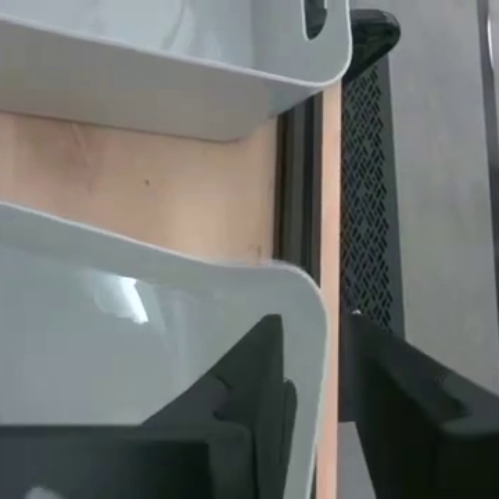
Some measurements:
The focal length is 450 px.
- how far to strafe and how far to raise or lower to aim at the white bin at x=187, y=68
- Left: 4.1 centimeters; up: 6.1 centimeters.
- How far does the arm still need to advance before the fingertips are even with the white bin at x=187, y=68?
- 8.2 centimeters.
